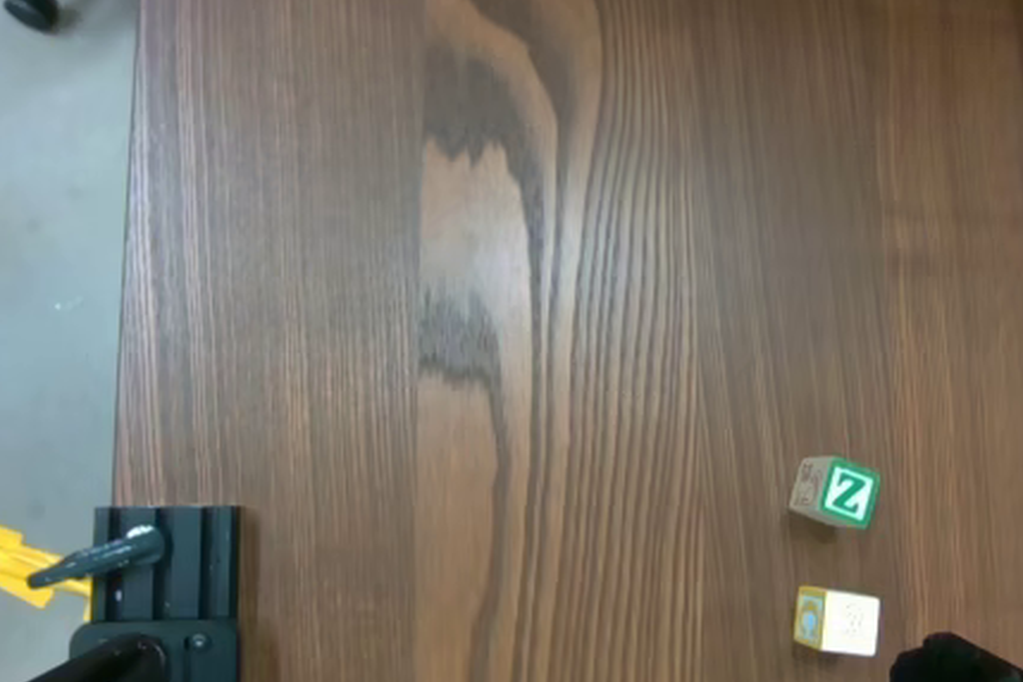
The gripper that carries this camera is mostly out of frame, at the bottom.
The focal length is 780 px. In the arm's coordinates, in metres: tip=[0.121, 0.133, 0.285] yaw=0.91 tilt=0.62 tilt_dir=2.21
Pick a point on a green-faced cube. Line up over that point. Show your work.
Green-faced cube: pixel (835, 487)
Spot straight below the gripper: (427, 548)
Offset right in the image ~ 0.205 m
Offset up in the image ~ 0.031 m
Image right, in the arm's axes = (cos(yaw), sin(yaw)) = (cos(0.91), sin(0.91)) = (0.614, 0.790)
Image up, in the arm's axes = (-sin(yaw), cos(yaw)) = (-0.790, 0.614)
Move = offset right * image right + offset up * image up = 0.205 * (0.614, 0.790) + 0.031 * (-0.790, 0.614) = (0.101, 0.181) m
New position = tip + move = (0.121, 0.133) + (0.101, 0.181) = (0.222, 0.314) m
Distance to move = sqrt(0.101**2 + 0.181**2) = 0.207 m
Lined up before the move (within 0.02 m)? 0.207 >= 0.02, so no
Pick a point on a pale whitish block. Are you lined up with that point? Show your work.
Pale whitish block: pixel (835, 614)
Spot straight below the gripper: (427, 548)
Offset right in the image ~ 0.204 m
Offset up in the image ~ -0.033 m
Image right, in the arm's axes = (cos(yaw), sin(yaw)) = (cos(0.91), sin(0.91)) = (0.614, 0.790)
Image up, in the arm's axes = (-sin(yaw), cos(yaw)) = (-0.790, 0.614)
Move = offset right * image right + offset up * image up = 0.204 * (0.614, 0.790) + (-0.033) * (-0.790, 0.614) = (0.151, 0.141) m
New position = tip + move = (0.121, 0.133) + (0.151, 0.141) = (0.272, 0.274) m
Distance to move = sqrt(0.151**2 + 0.141**2) = 0.207 m
Lined up (within 0.02 m)? 0.207 >= 0.02, so no
